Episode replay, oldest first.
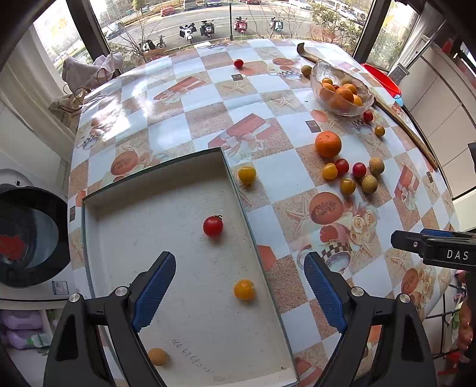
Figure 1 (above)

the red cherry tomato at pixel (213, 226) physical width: 1 inch.
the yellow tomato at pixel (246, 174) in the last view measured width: 1 inch.
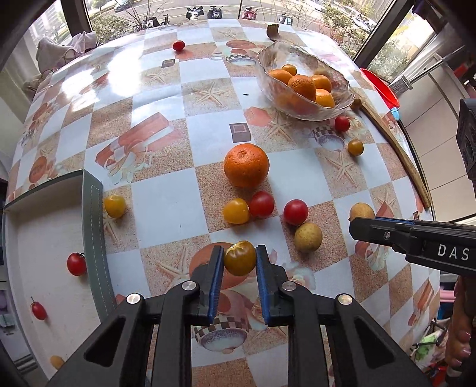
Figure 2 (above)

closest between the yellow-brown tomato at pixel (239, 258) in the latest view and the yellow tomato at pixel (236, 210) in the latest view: The yellow-brown tomato.
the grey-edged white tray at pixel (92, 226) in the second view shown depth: 5 inches.
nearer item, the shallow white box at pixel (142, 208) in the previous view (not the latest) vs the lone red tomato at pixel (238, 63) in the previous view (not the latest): The shallow white box.
